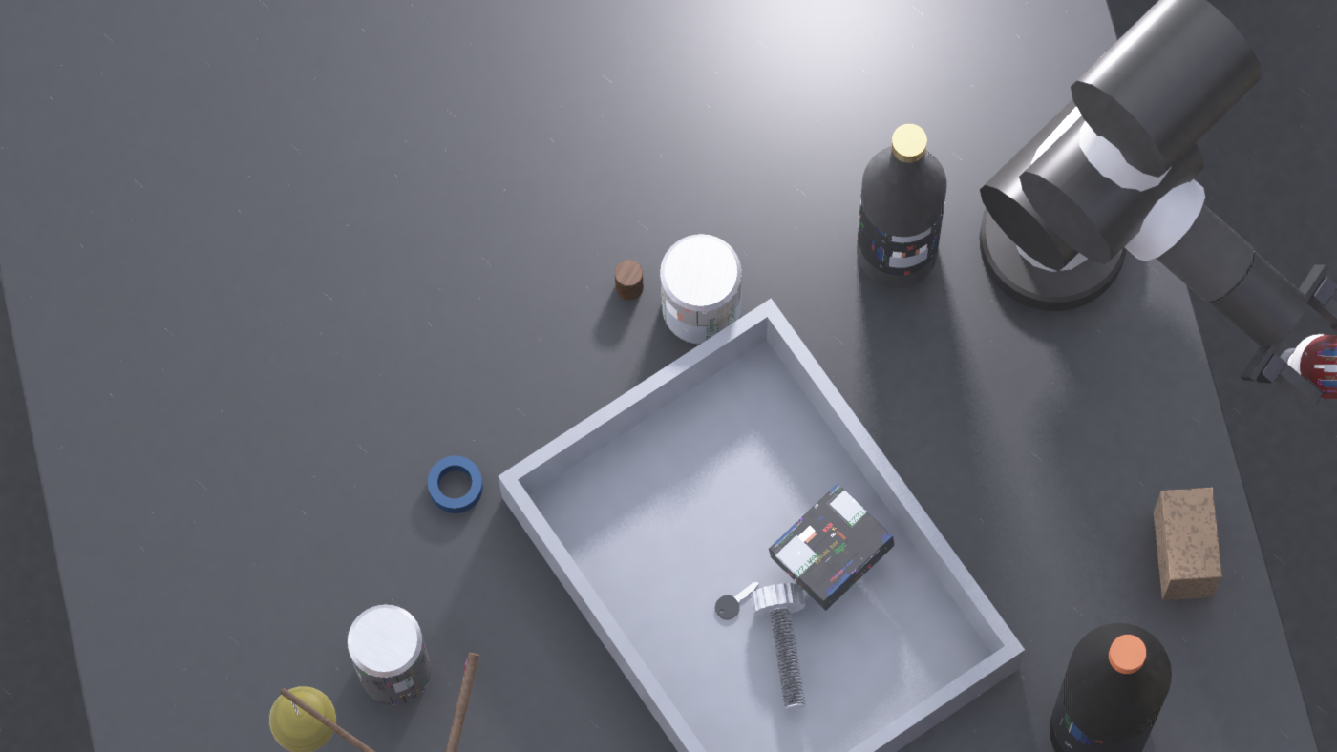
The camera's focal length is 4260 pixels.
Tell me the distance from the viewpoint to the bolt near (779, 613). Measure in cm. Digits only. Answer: 386
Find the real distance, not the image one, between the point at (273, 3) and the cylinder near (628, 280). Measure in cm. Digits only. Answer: 45
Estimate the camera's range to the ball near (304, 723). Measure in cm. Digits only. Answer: 359
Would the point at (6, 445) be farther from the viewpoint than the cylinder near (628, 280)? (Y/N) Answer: Y.
